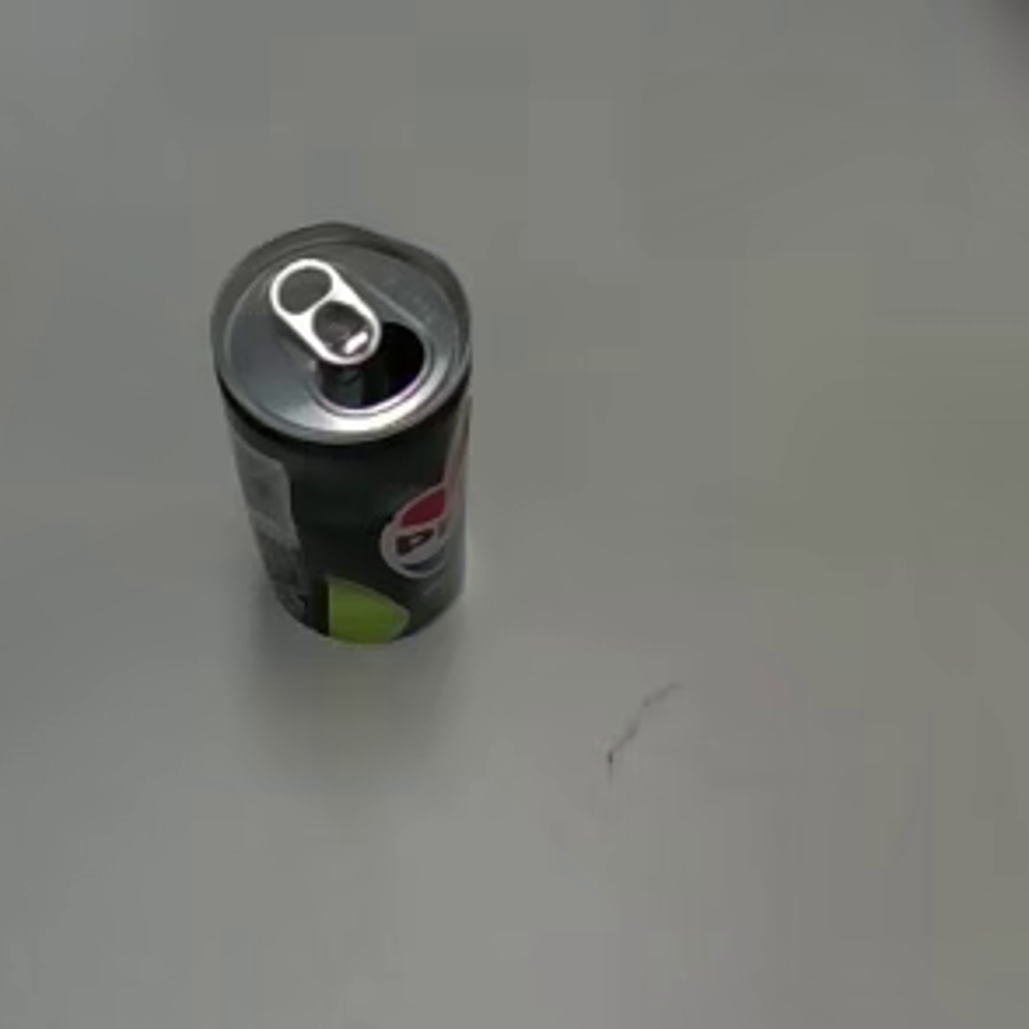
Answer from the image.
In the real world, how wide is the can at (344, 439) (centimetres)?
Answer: It measures about 4.7 cm.
